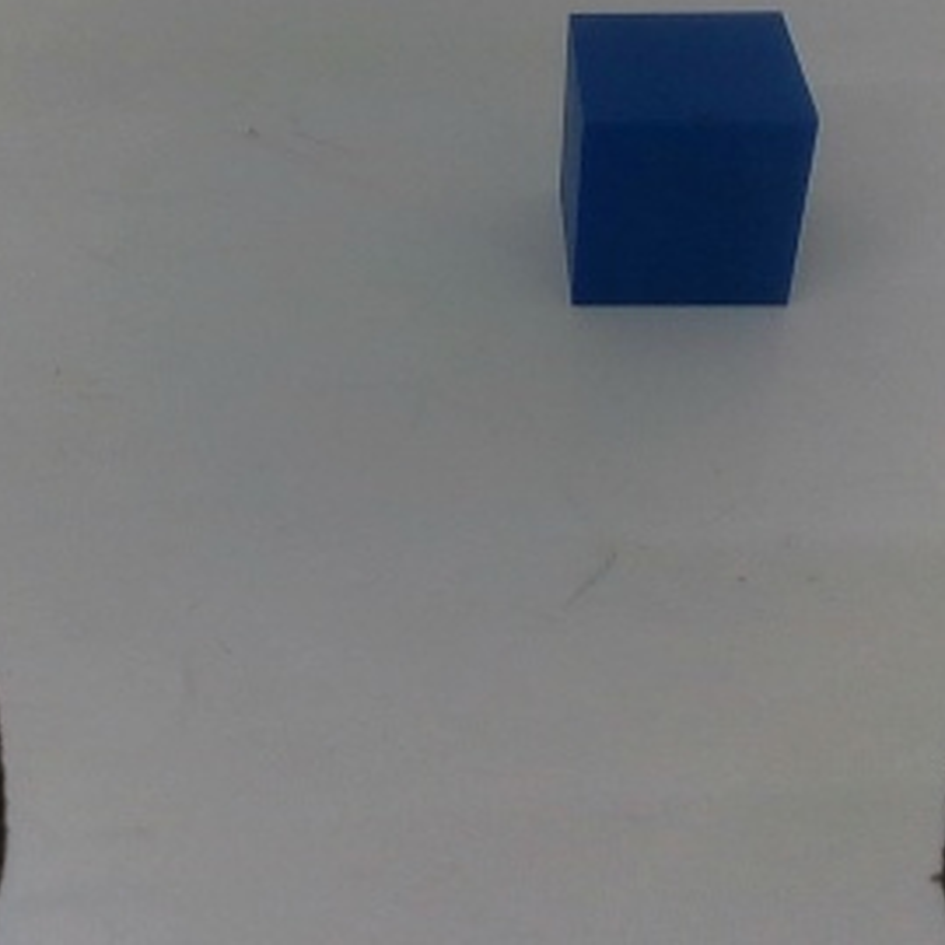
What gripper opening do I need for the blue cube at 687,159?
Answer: 2.1 inches
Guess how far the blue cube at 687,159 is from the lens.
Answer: 13.6 inches
